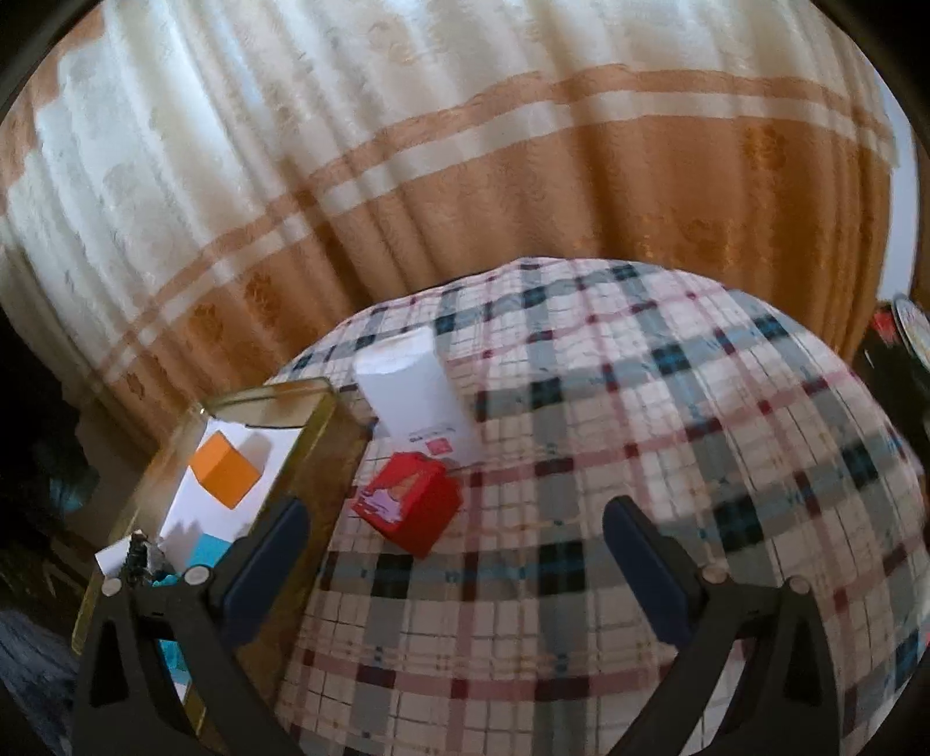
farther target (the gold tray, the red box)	the gold tray
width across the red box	4.3 centimetres
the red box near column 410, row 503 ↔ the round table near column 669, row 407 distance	14.2 centimetres
